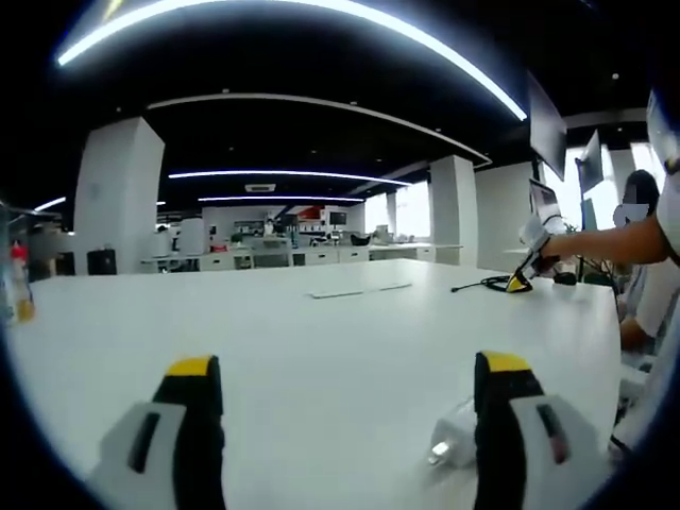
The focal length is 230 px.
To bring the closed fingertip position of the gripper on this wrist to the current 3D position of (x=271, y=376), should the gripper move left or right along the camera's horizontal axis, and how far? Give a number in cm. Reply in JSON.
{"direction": "left", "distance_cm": 7.6}

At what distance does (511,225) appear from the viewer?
4299 millimetres

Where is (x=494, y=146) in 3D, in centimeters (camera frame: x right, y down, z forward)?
(313.8, -227.9, 351.4)

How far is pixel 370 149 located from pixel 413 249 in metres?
2.397

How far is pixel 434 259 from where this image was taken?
3.491 m

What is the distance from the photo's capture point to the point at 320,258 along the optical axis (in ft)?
8.607

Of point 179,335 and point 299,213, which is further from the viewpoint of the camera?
point 299,213

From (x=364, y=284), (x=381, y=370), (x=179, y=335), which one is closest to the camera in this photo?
(x=381, y=370)

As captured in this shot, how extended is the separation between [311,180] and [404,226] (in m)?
2.997

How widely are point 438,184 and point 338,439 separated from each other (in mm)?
5343

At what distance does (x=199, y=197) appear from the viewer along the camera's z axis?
507.2 centimetres

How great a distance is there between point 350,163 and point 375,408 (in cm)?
542.9

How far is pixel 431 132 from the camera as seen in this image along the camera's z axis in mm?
3243

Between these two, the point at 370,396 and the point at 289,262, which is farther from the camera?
the point at 289,262

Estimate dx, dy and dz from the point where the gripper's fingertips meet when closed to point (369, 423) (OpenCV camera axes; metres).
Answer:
(0.022, 0.083, 0.015)

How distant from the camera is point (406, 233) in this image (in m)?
6.449

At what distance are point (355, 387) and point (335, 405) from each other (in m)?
0.033

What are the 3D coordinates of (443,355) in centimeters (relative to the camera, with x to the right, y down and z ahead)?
(12.1, 12.4, 23.6)

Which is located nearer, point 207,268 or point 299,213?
point 207,268

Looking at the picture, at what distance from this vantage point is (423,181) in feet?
19.732

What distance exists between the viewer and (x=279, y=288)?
2.115 feet

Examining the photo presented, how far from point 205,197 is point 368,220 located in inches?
182.25

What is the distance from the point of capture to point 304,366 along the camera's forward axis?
0.232 meters

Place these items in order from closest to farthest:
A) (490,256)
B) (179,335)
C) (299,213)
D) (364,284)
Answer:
(179,335) < (364,284) < (490,256) < (299,213)

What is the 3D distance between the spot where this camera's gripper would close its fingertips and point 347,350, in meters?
0.166

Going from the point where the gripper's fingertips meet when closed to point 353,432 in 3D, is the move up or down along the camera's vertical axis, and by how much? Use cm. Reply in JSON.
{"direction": "down", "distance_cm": 8.4}

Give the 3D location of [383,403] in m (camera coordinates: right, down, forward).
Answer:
(0.033, 0.131, 0.164)
